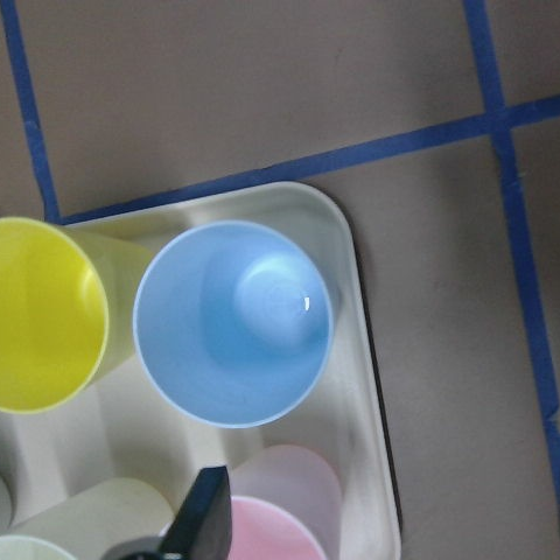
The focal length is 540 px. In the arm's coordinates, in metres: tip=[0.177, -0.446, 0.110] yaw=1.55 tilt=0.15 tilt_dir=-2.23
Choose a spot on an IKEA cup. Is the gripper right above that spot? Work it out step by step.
IKEA cup: at (55, 286)
Going straight down, the gripper lands at: (404, 386)
Offset right in the image: about -0.172 m
Offset up in the image: about 0.056 m
Image right, in the arm's axes = (cos(yaw), sin(yaw)) = (cos(1.55), sin(1.55)) = (0.021, 1.000)
Image up, in the arm's axes = (-sin(yaw), cos(yaw)) = (-1.000, 0.021)
Move = offset right * image right + offset up * image up = -0.172 * (0.021, 1.000) + 0.056 * (-1.000, 0.021) = (-0.060, -0.171) m
Goal = tip + move = (0.177, -0.446) + (-0.060, -0.171) = (0.117, -0.617) m
Length of the move = sqrt((-0.060)^2 + (-0.171)^2) = 0.181 m
Lined up (within 0.02 m)? 0.181 >= 0.02, so no
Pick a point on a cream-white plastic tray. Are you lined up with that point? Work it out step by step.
Cream-white plastic tray: at (119, 431)
Going straight down, the gripper lands at: (404, 386)
Offset right in the image: about -0.157 m
Offset up in the image: about -0.024 m
Image right, in the arm's axes = (cos(yaw), sin(yaw)) = (cos(1.55), sin(1.55)) = (0.021, 1.000)
Image up, in the arm's axes = (-sin(yaw), cos(yaw)) = (-1.000, 0.021)
Move = offset right * image right + offset up * image up = -0.157 * (0.021, 1.000) + (-0.024) * (-1.000, 0.021) = (0.021, -0.158) m
Goal = tip + move = (0.177, -0.446) + (0.021, -0.158) = (0.198, -0.604) m
Length of the move = sqrt(0.021^2 + (-0.158)^2) = 0.159 m
Lined up (within 0.02 m)? 0.159 >= 0.02, so no
